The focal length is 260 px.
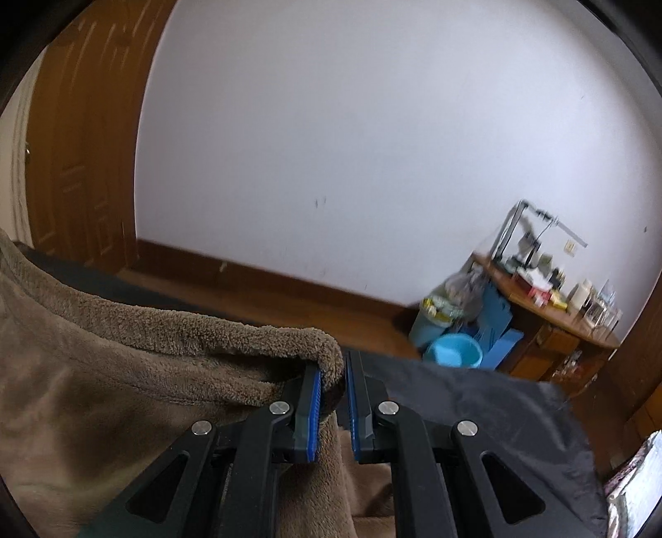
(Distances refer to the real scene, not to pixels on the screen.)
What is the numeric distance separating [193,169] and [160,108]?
505 millimetres

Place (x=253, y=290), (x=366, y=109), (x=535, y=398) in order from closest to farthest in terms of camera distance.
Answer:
(x=535, y=398)
(x=366, y=109)
(x=253, y=290)

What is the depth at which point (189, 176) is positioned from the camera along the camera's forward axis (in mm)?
1221

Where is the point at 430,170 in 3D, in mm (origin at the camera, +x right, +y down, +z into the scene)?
(512, -638, 1165)

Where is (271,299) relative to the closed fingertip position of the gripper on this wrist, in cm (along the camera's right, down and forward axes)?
(-40.6, 2.1, 148.5)

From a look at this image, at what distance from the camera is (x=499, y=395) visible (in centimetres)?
28.1

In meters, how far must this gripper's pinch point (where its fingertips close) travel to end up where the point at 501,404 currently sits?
0.294

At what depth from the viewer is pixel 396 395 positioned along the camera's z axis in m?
0.255

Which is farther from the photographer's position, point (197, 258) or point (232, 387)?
point (197, 258)

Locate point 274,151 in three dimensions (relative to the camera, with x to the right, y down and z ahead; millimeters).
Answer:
(-310, -726, 1157)

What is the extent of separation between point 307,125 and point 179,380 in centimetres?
131.4

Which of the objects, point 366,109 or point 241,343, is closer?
point 241,343

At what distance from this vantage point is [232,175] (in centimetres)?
122.5

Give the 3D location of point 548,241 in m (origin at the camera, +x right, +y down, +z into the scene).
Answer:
(1.485, -0.347, 1.276)

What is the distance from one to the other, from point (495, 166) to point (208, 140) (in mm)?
1613

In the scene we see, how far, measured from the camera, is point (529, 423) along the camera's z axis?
0.797ft

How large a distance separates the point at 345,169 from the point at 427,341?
44.20 inches

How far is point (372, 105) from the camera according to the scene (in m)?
1.002

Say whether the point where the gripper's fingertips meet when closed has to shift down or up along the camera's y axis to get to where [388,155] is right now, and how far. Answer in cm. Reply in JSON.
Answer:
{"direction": "up", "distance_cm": 72.6}

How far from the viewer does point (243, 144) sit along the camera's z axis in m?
1.132

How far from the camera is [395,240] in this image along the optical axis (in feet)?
4.616

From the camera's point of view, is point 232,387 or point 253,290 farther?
point 253,290

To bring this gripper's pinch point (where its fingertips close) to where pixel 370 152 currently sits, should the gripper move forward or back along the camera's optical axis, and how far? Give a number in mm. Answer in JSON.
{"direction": "forward", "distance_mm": 1015}

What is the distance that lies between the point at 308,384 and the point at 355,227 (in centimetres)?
135.1

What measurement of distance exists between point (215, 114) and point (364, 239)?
1.126 metres

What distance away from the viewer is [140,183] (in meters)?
1.225

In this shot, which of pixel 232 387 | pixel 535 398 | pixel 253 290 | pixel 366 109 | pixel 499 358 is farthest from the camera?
pixel 253 290
